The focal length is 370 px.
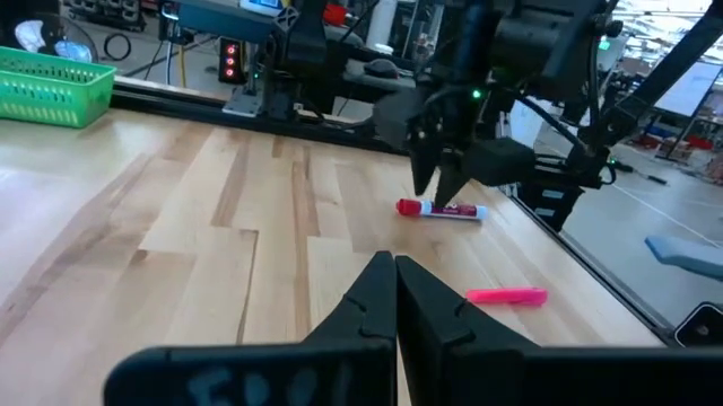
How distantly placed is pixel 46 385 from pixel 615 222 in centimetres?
358.0

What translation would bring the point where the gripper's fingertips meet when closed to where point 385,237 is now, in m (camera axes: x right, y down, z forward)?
(0.011, 0.013, 0.266)

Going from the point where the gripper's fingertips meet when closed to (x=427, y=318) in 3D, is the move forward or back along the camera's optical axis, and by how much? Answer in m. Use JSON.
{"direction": "back", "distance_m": 0.041}

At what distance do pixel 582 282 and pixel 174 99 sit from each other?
23.44 inches

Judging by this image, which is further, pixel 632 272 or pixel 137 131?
pixel 632 272

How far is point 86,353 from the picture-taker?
19.5 cm

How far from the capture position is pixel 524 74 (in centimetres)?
29.5

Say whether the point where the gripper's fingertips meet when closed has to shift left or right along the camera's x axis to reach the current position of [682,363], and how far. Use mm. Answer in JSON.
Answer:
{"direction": "right", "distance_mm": 21}

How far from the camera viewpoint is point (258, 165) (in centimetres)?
45.7

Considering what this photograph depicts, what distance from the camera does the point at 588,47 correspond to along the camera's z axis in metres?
0.271

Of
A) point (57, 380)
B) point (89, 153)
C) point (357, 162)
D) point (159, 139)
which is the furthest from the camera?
point (357, 162)

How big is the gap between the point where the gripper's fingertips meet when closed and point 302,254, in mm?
219

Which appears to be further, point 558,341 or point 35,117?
point 35,117

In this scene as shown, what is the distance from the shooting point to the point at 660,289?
2177 millimetres

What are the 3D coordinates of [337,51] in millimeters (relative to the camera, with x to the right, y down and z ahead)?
(-65, -369, 867)

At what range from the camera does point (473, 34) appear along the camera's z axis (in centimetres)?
31.4

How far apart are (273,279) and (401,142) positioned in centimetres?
15.8

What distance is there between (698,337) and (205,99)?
662mm

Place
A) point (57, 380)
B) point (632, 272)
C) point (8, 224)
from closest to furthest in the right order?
point (57, 380), point (8, 224), point (632, 272)

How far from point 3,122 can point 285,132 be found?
32.2cm

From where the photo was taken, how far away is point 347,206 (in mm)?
414

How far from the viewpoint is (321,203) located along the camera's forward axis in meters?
0.409

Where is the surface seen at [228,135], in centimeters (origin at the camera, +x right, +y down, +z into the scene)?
(-19.3, -10.0, 51.8)

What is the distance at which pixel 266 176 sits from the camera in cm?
43.3

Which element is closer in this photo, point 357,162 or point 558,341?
point 558,341

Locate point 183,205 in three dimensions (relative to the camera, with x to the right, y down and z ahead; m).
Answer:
(-0.169, 0.000, 0.340)

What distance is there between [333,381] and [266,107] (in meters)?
0.572
